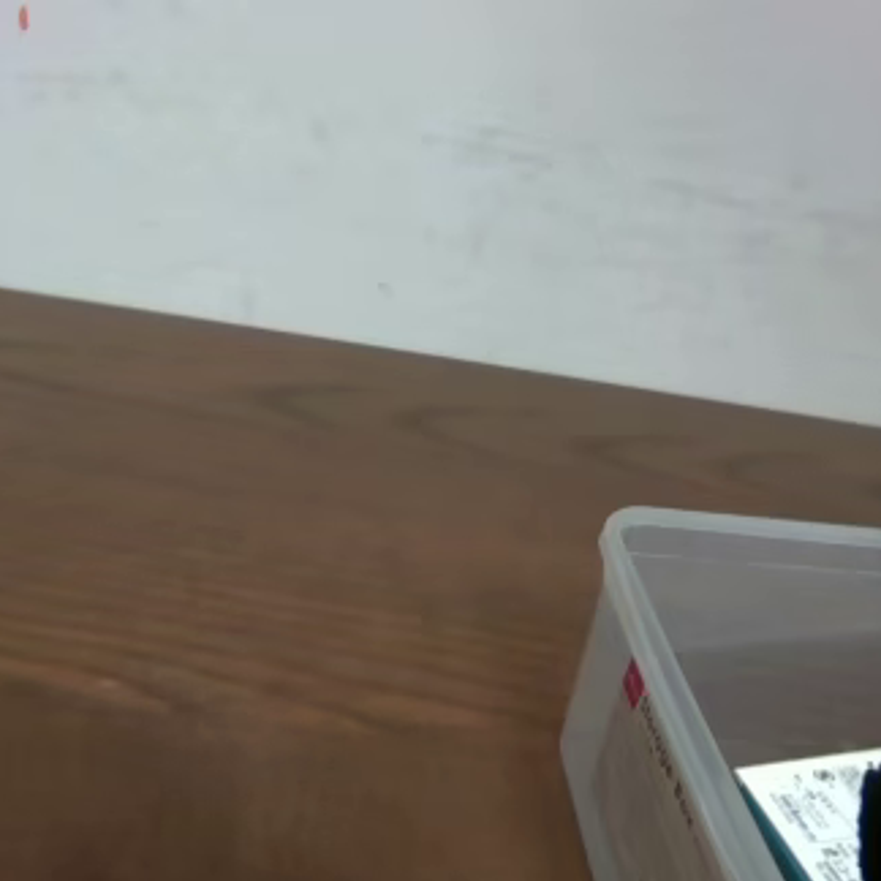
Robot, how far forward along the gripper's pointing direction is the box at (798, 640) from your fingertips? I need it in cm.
roughly 20.2 centimeters
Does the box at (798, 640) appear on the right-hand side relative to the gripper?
yes
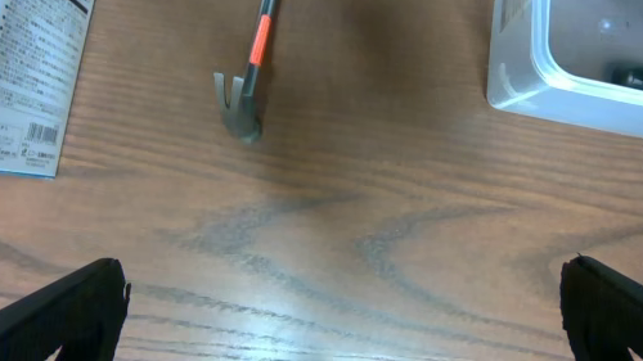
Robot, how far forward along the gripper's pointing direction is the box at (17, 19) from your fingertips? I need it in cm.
roughly 15.0 centimeters
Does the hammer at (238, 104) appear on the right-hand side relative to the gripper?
no
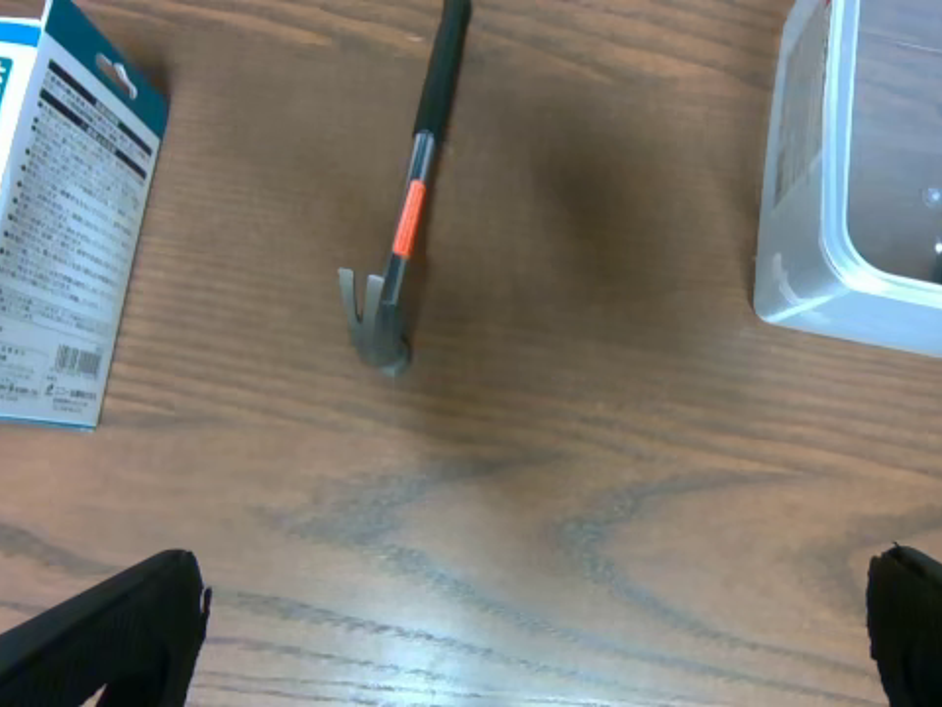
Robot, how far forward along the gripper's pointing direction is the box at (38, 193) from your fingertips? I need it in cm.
roughly 14.9 centimeters
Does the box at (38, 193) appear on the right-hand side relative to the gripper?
no
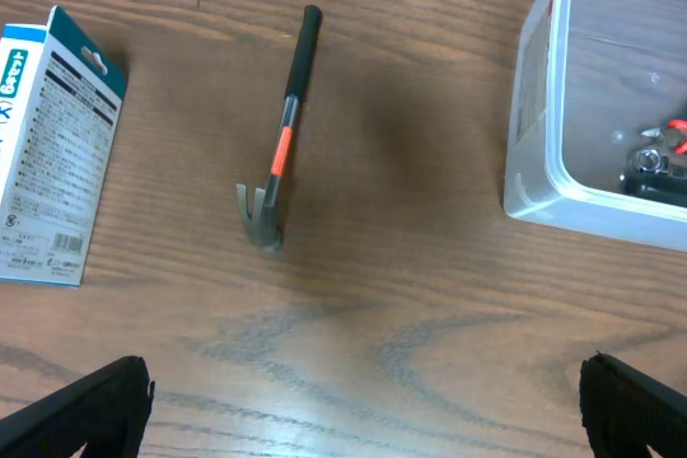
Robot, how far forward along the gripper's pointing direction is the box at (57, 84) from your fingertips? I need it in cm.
roughly 16.7 centimeters
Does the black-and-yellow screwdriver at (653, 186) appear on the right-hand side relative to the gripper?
yes
